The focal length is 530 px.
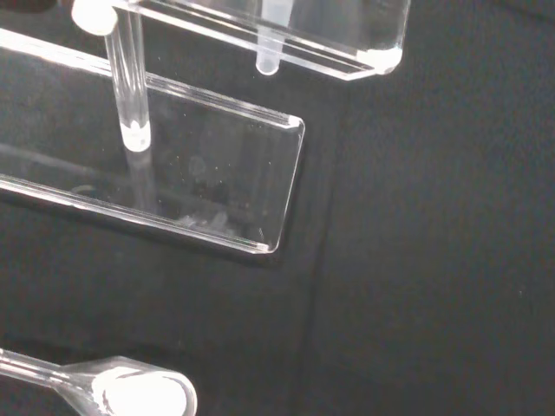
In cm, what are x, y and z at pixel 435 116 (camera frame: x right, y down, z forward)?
(11.1, -6.6, 38.1)

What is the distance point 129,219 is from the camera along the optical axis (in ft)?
1.02

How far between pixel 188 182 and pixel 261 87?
8.7 cm

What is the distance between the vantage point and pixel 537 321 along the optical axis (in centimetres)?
34.5

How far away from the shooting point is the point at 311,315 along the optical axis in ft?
1.03

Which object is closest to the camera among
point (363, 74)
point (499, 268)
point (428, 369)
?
point (363, 74)

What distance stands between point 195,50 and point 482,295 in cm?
24.8

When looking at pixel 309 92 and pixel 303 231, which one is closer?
pixel 303 231

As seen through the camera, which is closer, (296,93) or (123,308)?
(123,308)

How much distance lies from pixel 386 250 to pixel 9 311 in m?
0.22

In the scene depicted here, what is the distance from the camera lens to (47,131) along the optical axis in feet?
1.04

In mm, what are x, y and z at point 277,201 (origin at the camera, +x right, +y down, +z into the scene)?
(-1, -5, 333)

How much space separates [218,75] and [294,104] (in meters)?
0.05

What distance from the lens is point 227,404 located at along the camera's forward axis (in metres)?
0.29

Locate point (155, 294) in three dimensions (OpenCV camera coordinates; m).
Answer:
(-0.070, 0.048, 0.301)

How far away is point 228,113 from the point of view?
1.136 feet

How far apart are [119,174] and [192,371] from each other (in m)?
0.12

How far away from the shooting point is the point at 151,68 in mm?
347

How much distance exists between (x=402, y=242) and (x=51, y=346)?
8.47 inches

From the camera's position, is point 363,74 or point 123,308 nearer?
point 363,74

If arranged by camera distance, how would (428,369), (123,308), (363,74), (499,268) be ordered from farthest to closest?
(499,268) > (428,369) > (123,308) > (363,74)

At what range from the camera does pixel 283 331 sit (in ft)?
1.01

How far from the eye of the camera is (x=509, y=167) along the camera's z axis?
38.0 cm
